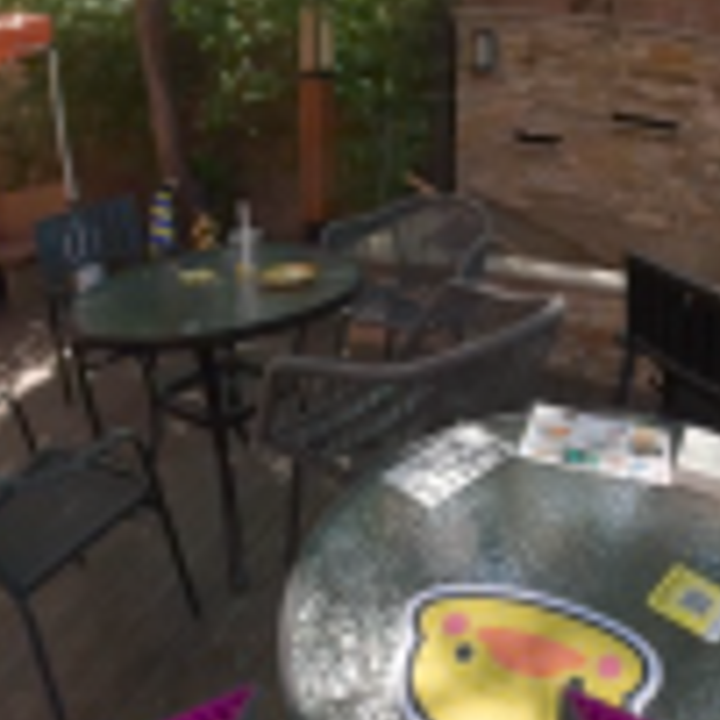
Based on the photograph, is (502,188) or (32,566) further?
(502,188)

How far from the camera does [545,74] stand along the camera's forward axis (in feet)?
12.640

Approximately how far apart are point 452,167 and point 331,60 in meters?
1.248

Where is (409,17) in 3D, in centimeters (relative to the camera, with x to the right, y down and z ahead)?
(26.5, -219.5, 351.0)

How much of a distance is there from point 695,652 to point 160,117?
447.8 centimetres

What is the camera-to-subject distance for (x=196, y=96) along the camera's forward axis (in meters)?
4.189

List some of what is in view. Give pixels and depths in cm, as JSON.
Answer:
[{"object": "brick wall", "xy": [680, 103], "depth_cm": 354.4}, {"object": "black screen", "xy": [716, 352], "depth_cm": 119.1}]

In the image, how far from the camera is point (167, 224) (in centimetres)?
423.4

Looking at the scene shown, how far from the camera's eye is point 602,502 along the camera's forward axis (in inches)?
27.73

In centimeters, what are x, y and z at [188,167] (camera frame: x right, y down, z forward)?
(-125.0, -144.1, 431.0)

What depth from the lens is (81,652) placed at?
1382mm

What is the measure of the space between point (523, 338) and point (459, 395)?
175 millimetres

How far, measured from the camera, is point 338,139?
3806mm

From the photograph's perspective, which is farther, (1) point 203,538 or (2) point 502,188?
(2) point 502,188

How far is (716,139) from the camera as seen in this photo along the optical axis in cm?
352.9

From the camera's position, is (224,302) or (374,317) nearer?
(224,302)

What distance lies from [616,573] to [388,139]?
11.755 feet

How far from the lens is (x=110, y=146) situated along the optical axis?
4.334m
